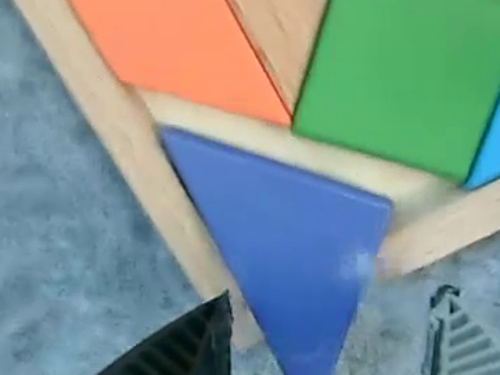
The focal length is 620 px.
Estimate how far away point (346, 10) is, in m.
0.111
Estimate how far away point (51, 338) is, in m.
0.146
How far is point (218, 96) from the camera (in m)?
0.117
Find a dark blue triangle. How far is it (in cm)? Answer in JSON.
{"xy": [298, 233], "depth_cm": 12.5}
